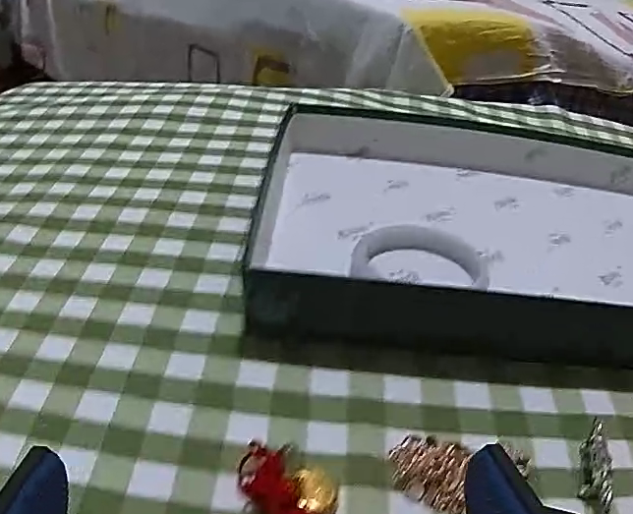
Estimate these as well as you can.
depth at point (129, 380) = 23 cm
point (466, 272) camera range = 30 cm
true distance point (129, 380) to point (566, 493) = 17 cm
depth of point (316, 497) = 18 cm
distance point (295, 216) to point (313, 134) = 10 cm
